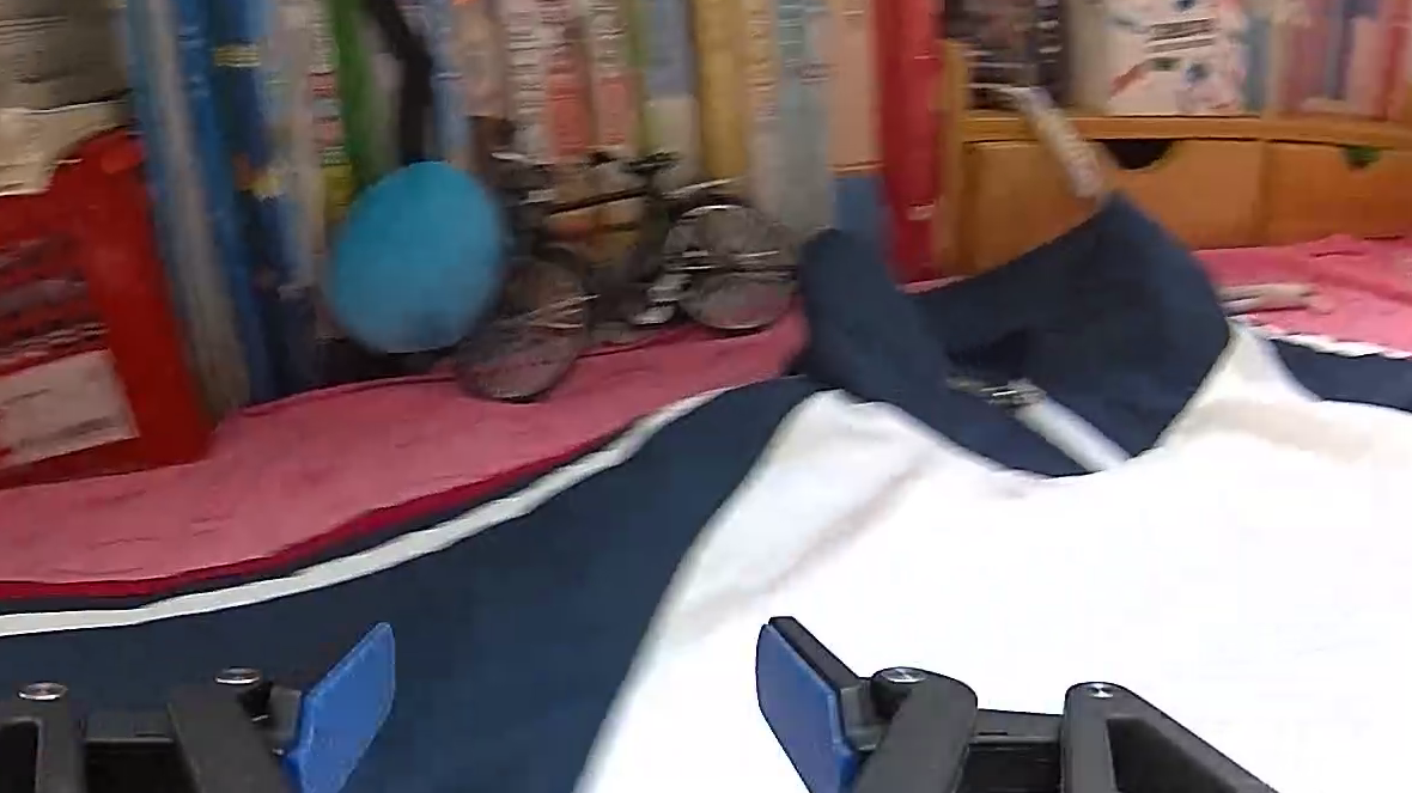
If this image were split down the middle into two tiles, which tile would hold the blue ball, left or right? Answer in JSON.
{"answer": "left"}
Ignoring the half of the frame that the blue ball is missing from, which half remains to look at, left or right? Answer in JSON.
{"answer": "left"}
